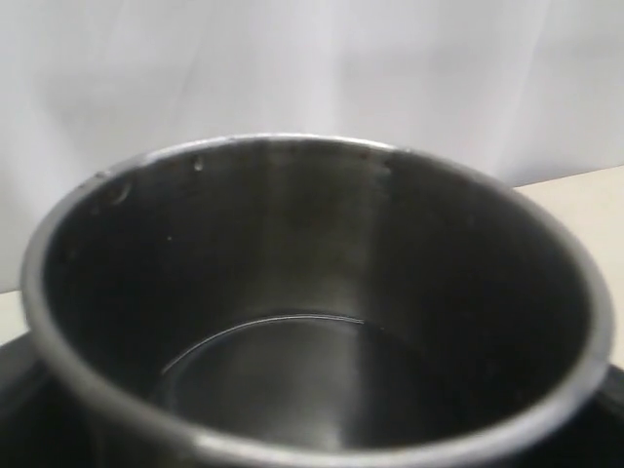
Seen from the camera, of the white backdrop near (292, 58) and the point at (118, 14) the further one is the white backdrop near (292, 58).
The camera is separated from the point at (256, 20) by 277 mm.
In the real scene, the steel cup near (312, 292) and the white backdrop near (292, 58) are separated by 198 mm, point to point.
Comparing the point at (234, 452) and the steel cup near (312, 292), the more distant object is the steel cup near (312, 292).
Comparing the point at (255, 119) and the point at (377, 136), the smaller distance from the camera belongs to the point at (255, 119).
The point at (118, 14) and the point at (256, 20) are 76 mm apart.
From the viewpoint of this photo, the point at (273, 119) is 312 mm away.
